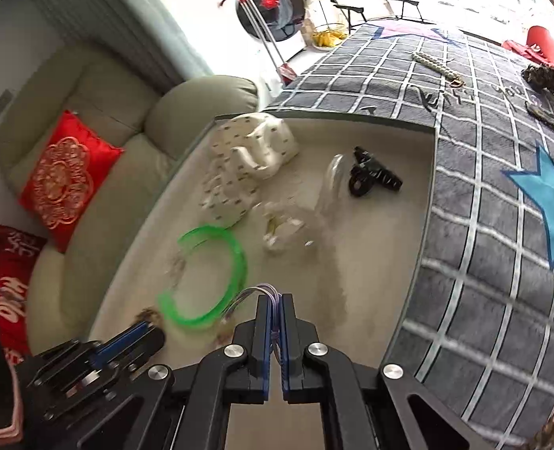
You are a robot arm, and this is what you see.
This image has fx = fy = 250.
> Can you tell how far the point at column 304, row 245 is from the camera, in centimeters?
15.0cm
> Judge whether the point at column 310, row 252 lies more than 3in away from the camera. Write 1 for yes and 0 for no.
1
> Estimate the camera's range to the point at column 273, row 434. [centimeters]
10.3cm
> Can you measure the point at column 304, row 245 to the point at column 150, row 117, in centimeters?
75.6cm
